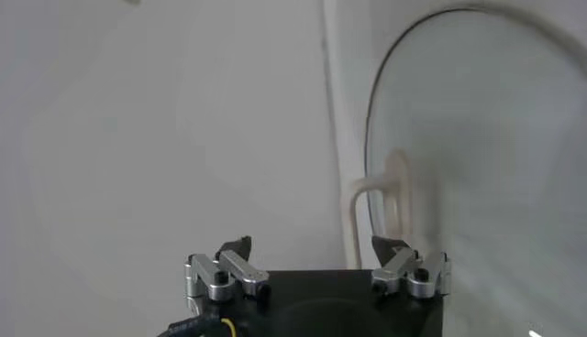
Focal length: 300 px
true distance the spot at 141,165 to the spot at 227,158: 14 cm
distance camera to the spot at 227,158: 51 cm
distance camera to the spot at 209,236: 54 cm
